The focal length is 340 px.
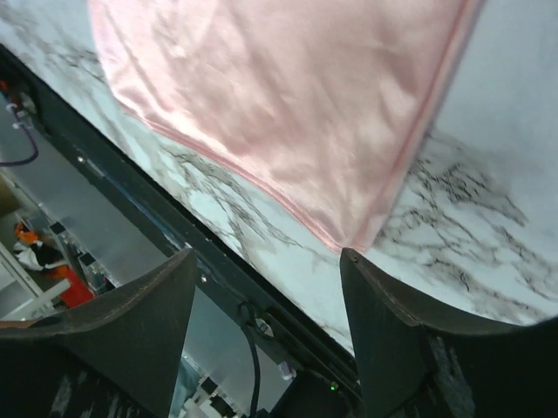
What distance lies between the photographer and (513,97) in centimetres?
12.5

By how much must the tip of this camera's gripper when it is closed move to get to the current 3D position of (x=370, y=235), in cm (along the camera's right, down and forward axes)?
(6.0, -0.5, 5.9)

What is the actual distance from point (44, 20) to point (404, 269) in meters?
0.382

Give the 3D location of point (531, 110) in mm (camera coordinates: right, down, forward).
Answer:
(92, -37, 124)

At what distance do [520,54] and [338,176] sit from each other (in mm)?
101

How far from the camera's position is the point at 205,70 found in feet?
0.708

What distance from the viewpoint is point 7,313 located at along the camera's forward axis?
75.35 inches

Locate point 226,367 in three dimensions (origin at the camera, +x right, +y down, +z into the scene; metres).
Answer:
(-0.099, 0.283, 0.612)

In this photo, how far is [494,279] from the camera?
0.173 metres

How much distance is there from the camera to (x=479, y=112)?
13.5 cm

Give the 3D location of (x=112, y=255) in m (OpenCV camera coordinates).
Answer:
(-0.336, 0.089, 0.679)

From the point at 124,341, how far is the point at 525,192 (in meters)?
0.156

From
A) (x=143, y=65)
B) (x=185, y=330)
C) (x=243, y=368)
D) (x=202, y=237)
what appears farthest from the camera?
(x=243, y=368)

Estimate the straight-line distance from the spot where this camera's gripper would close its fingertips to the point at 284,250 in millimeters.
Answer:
132

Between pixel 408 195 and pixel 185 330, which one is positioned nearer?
pixel 185 330

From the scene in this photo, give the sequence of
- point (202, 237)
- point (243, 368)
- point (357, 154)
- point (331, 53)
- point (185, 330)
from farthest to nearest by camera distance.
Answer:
point (243, 368)
point (202, 237)
point (357, 154)
point (331, 53)
point (185, 330)

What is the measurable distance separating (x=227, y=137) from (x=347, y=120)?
0.314 feet

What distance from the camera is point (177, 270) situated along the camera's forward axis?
121 millimetres

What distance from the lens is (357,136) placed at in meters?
0.176

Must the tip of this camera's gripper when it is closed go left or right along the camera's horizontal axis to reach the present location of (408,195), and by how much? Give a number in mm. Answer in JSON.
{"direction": "right", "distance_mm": 72}

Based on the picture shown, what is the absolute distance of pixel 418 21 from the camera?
13.0 centimetres

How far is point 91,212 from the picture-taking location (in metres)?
0.598

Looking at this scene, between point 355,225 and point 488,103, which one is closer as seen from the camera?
point 488,103

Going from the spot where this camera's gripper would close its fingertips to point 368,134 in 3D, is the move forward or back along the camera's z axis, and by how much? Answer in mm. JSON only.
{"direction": "forward", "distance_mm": 22}

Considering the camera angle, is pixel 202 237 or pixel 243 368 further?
pixel 243 368

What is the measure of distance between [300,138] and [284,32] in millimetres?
56

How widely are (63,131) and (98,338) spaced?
480mm
